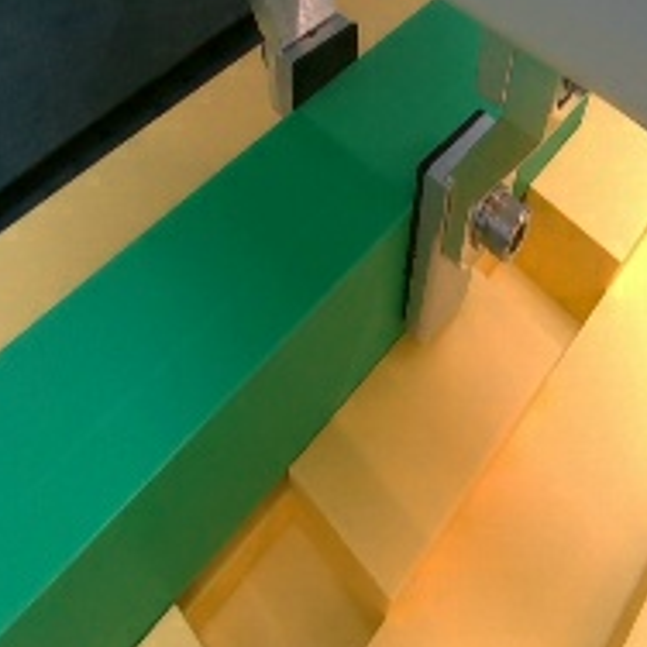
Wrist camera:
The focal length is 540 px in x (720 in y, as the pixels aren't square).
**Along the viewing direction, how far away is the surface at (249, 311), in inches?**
4 in

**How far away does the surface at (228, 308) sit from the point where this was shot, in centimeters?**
10 cm

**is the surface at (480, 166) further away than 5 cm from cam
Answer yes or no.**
Yes

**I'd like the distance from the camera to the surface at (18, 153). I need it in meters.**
0.23 m

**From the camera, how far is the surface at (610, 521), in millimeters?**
132 mm

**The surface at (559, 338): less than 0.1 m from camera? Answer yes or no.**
No

